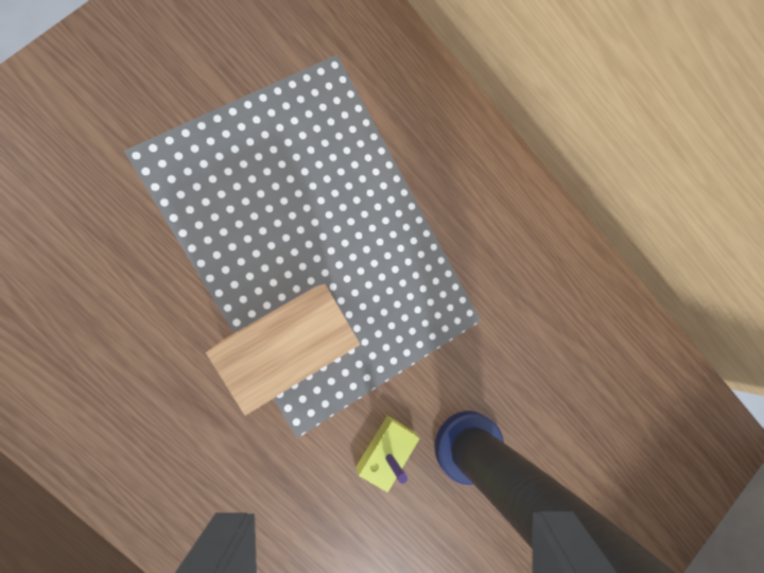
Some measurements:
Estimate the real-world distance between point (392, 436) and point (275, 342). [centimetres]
20.8 centimeters
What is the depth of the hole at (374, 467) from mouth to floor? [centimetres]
0.5 centimeters
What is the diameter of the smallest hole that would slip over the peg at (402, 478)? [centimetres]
1.1 centimeters
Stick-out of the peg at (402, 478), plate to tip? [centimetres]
6.1 centimeters
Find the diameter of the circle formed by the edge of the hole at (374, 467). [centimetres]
1.1 centimeters
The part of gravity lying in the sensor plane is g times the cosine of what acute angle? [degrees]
77 degrees
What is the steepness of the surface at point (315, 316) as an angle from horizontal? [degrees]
0 degrees
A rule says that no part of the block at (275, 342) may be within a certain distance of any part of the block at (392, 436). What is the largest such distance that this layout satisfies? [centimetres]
11.8 centimeters
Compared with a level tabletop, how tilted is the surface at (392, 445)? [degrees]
0 degrees
